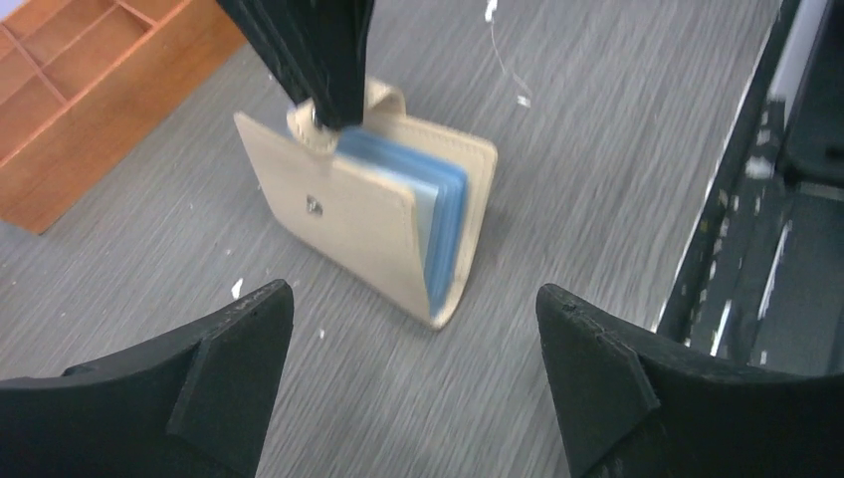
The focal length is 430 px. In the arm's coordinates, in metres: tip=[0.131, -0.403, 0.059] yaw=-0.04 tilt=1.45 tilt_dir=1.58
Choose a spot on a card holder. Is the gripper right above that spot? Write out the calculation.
Card holder: pixel (343, 206)
Spot straight below the gripper: (438, 323)
Offset right in the picture ≈ -0.021 m
Offset up in the picture ≈ 0.028 m
Picture right, in the arm's axes = (cos(yaw), sin(yaw)) = (cos(-0.04), sin(-0.04)) = (0.999, -0.040)
Picture up, in the arm's axes = (-sin(yaw), cos(yaw)) = (0.040, 0.999)
Move = offset right × picture right + offset up × picture up = -0.021 × (0.999, -0.040) + 0.028 × (0.040, 0.999) = (-0.020, 0.029) m
New position = tip + move = (0.131, -0.403) + (-0.020, 0.029) = (0.111, -0.374) m
Distance to move = √((-0.020)² + 0.029²) = 0.035 m
Lined up (within 0.02 m)? 0.035 ≥ 0.02, so no
